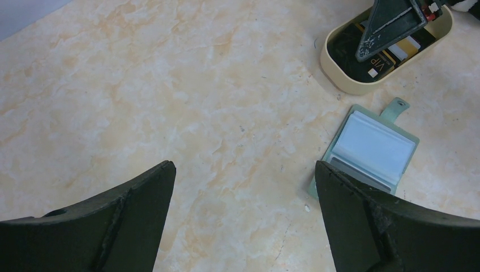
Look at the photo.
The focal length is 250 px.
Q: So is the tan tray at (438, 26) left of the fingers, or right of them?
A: right
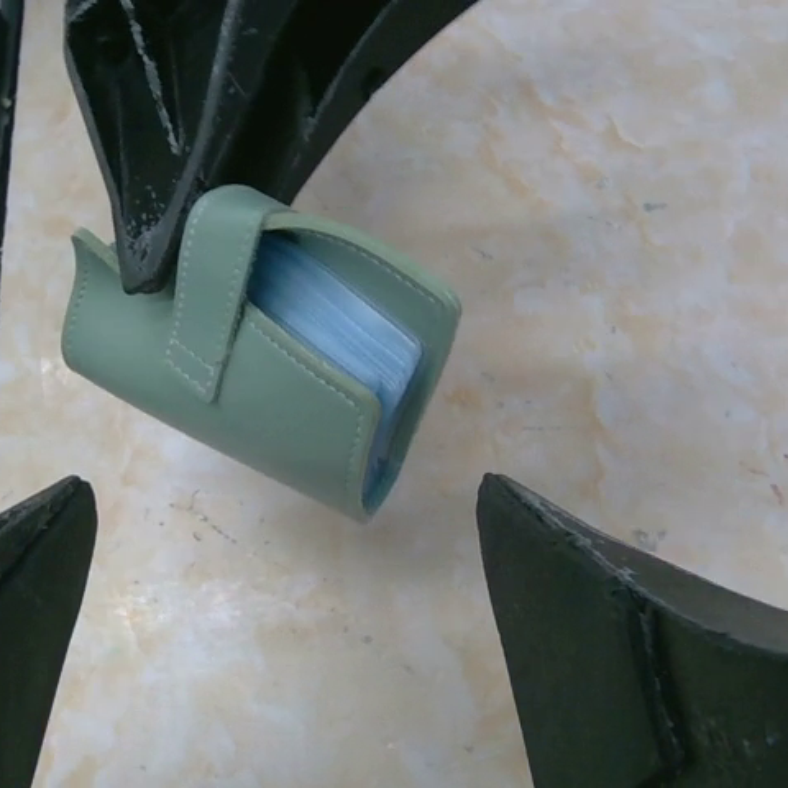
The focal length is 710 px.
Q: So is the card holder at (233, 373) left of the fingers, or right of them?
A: left
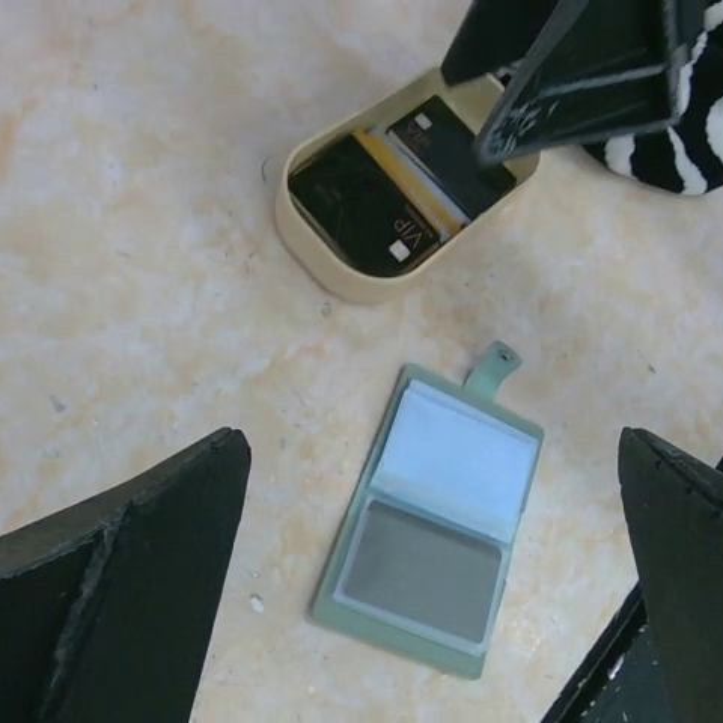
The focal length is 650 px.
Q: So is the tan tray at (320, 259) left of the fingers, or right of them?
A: left
